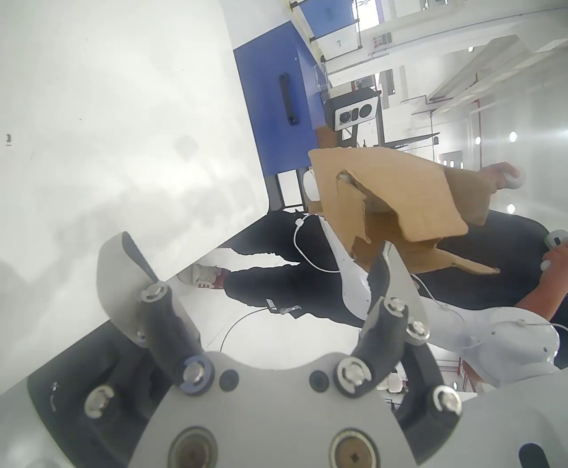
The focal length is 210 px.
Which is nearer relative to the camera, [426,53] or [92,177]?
[92,177]

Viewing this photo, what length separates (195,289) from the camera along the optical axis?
3.989 feet

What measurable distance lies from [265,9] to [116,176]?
3.701 meters

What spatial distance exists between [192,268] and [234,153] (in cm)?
78.7

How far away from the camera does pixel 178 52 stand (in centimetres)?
37.7

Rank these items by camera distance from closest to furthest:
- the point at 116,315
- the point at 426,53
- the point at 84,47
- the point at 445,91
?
the point at 116,315 → the point at 84,47 → the point at 426,53 → the point at 445,91

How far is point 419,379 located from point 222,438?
6.6 cm

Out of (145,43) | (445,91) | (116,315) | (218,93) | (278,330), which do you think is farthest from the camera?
(445,91)

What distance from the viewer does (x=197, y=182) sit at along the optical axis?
0.399 metres

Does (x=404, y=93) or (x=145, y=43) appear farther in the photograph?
(x=404, y=93)

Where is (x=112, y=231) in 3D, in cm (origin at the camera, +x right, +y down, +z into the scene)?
(-20.2, -0.3, 25.6)

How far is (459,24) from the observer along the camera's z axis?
375.9 cm

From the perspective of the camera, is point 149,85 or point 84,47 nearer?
point 84,47

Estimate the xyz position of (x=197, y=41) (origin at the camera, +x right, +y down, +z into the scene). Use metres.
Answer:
(-0.167, -0.410, 0.428)

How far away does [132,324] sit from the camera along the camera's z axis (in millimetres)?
78

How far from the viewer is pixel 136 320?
0.079 meters

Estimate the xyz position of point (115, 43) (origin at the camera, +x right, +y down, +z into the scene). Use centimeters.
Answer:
(-22.6, -26.9, 27.1)

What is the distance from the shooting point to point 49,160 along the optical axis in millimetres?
204

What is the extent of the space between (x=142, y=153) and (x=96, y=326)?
0.770 feet

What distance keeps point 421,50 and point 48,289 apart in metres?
6.833

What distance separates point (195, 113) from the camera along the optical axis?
1.334 ft

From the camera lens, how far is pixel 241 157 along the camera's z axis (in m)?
0.545

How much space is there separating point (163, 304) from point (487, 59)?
7865mm
